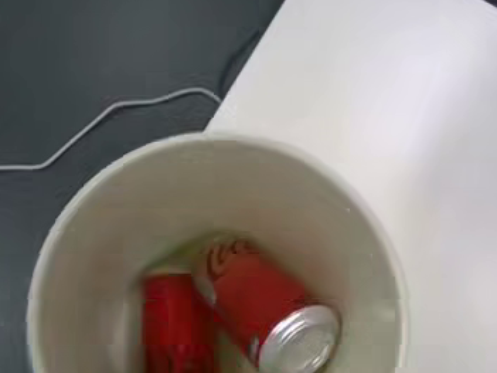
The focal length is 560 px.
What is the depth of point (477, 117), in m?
0.654
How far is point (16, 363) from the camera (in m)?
1.231
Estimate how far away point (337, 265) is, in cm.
38.1
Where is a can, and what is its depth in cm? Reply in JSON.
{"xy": [179, 336], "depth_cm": 43.9}
